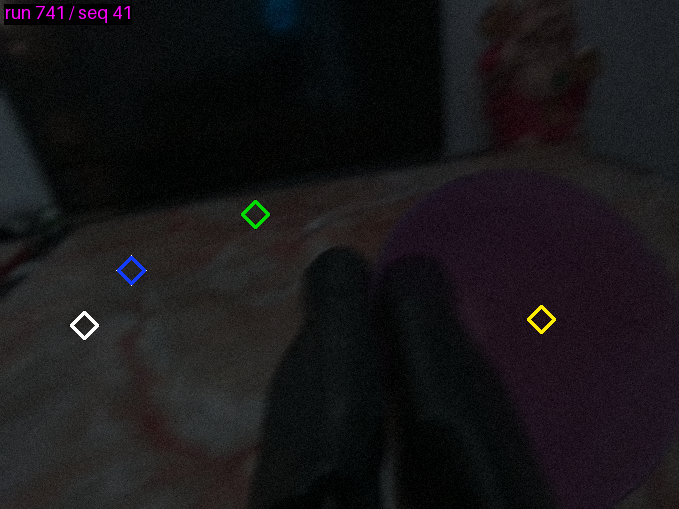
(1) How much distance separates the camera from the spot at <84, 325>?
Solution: 44.9 cm
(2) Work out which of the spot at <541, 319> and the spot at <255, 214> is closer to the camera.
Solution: the spot at <541, 319>
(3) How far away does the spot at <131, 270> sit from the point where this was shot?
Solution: 55.9 cm
